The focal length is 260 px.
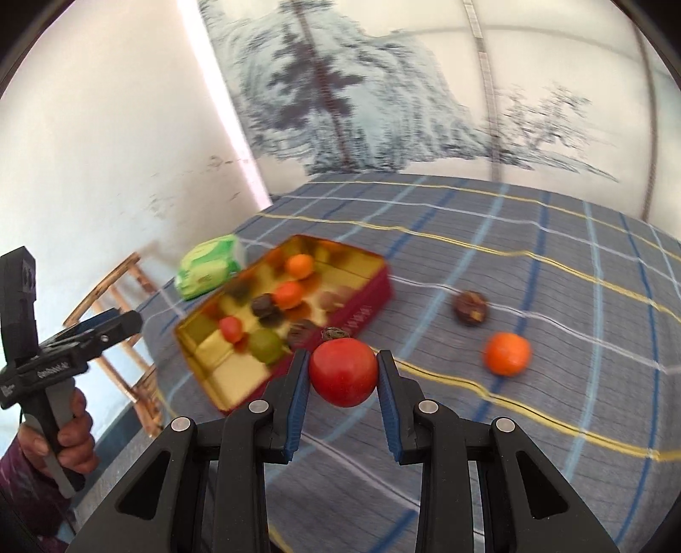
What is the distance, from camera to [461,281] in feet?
0.992

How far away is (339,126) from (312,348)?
0.801 meters

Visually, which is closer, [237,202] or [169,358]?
[169,358]

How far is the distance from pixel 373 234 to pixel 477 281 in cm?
20.2

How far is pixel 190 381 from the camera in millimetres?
284

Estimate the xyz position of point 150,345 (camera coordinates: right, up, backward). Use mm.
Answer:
(-321, -95, -348)

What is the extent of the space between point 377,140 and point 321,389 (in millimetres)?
822

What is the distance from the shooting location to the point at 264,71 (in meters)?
0.693

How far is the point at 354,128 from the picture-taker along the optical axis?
73.9cm

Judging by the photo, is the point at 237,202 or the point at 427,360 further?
the point at 237,202

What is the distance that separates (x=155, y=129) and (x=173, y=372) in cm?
102.2

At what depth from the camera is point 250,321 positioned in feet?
1.127

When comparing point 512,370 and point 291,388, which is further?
point 512,370

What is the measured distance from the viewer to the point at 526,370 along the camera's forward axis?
0.630 ft

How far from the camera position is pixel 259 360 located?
0.266m

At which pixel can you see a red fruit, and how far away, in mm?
(344,371), 105 mm

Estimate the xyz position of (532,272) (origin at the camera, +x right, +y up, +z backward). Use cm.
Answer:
(25.3, 2.2, -27.9)

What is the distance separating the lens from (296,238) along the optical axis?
394mm
